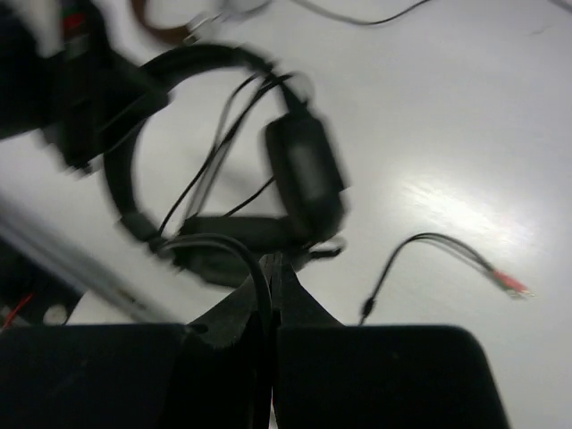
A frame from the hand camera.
Q1. Depth reading at the red-tipped plug at (505, 281) (cm)? Digits only.
A1. 37.1

Q2. Are the camera and the point at (511, 323) more than 54 cm apart?
A2. No.

Q3. Along the camera's optical axis, how much farther is the point at (53, 235) than the point at (249, 285) (cm)? Digits only.
A3. 36.7

Q4. Estimate the true distance between the red-tipped plug at (505, 281) and the point at (172, 188). I need it in cm. Digits only.
A4. 40.3

Q5. Tell me the distance from the camera to the point at (78, 199). I need it in cm. Digits only.
A5. 47.6

Q6. Looking at this photo, what's the depth of the point at (455, 37) (cm)? Digits only.
A6. 41.9

Q7. How far off is the point at (78, 199) from the point at (249, 285) (cm)? Digits only.
A7. 46.1

Q8. Depth of the point at (172, 188) from the viewer (cm)? Digits only.
A8. 45.4

